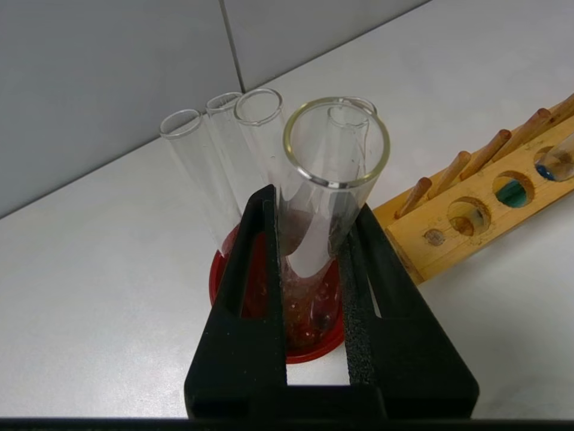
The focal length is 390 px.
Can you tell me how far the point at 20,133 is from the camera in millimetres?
265

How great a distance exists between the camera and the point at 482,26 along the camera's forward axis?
1.193 ft

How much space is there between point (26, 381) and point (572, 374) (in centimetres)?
38.1

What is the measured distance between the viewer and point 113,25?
9.26 inches

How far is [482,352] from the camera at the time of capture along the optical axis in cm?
26.8

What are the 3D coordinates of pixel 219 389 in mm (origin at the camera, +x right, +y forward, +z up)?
(-12, 67, -31)

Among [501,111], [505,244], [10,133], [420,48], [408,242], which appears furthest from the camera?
[420,48]

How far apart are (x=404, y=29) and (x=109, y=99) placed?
0.898 ft

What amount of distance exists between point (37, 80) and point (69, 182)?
11.5 centimetres

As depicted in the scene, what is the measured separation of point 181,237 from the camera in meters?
0.31

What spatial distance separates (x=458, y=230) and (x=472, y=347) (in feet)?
0.34

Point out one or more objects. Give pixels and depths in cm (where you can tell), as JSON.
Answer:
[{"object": "wooden rack", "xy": [490, 222], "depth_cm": 20.9}, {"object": "dark red cup", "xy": [313, 354]}]

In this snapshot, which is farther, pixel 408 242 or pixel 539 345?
pixel 539 345

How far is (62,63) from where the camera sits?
23.9cm

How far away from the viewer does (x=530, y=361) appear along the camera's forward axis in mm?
264

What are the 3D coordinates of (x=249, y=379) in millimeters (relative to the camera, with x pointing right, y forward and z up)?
(-7, 69, -29)

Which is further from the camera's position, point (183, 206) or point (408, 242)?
point (183, 206)

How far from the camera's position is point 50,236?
1.029 feet
